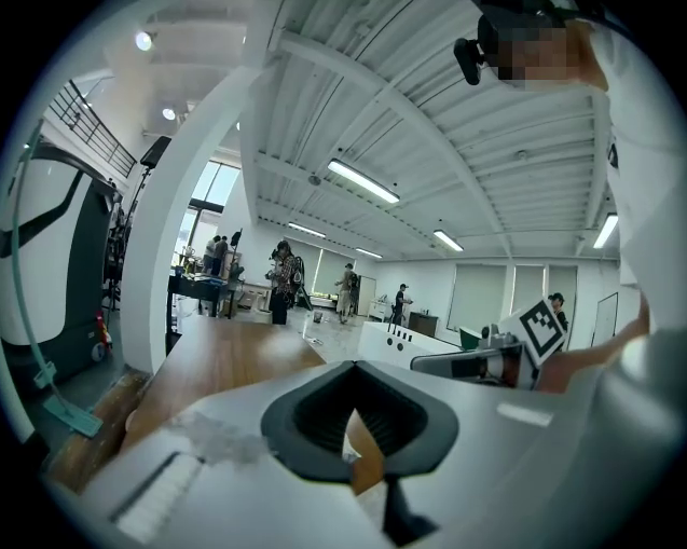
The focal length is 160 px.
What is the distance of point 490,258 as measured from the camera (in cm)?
338.8

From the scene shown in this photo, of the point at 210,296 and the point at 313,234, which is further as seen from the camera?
the point at 313,234

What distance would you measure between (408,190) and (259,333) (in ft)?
9.299

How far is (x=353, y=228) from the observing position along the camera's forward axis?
15.005 ft

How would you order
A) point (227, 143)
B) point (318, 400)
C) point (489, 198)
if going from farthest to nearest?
point (227, 143), point (489, 198), point (318, 400)

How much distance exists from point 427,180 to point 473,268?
10.189ft

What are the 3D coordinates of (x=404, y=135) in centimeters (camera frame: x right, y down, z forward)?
(69.9, -161.8, 148.4)

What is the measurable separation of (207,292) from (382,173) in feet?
8.692

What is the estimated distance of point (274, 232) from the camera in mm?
5394

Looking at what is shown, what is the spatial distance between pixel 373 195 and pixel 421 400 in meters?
3.244

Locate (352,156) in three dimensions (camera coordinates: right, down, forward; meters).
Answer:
(0.114, -1.676, 2.031)

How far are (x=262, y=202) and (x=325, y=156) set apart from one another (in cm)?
254.9

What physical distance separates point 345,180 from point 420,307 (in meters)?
4.103

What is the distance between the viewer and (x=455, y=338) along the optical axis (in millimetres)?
3729

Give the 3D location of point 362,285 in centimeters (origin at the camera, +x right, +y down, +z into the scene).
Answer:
(59.6, 33.3, 496.5)

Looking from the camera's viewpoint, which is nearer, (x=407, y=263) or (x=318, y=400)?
(x=318, y=400)

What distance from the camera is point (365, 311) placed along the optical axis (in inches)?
194.08

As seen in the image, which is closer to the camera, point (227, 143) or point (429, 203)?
point (429, 203)

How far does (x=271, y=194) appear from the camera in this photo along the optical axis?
3636 millimetres

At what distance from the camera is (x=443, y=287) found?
425.8cm

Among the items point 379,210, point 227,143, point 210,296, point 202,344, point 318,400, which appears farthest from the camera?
point 227,143

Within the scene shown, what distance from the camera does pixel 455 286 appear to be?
4.086 metres

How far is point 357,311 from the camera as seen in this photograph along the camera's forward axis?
4.872 meters
